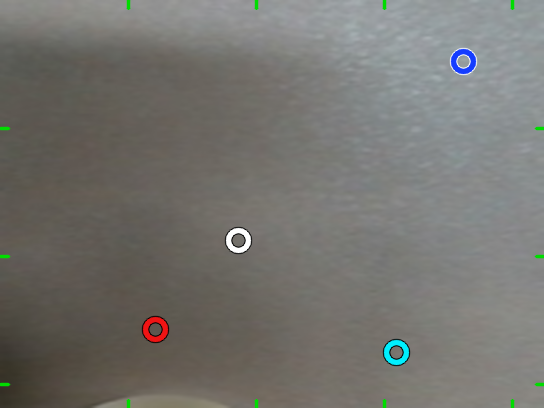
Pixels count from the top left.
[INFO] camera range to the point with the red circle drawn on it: 14cm
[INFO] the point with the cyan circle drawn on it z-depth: 15cm
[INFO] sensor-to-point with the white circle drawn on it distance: 14cm
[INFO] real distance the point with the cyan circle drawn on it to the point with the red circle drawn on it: 4cm
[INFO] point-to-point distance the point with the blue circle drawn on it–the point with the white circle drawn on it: 5cm
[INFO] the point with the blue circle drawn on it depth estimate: 14cm
